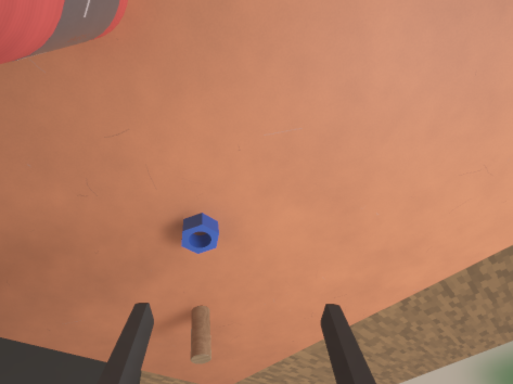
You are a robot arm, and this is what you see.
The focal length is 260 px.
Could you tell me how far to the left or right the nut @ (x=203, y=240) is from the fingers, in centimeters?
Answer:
About 2.6 cm left.
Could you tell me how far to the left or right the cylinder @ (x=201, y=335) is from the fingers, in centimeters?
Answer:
About 3.3 cm left.
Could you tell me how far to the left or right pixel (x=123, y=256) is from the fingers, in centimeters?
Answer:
About 9.1 cm left.
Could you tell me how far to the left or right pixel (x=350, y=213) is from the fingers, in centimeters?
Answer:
About 9.0 cm right.
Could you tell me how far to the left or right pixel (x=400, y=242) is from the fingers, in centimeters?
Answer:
About 14.9 cm right.
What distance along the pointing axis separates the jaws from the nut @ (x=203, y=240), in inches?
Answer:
About 3.0 in.
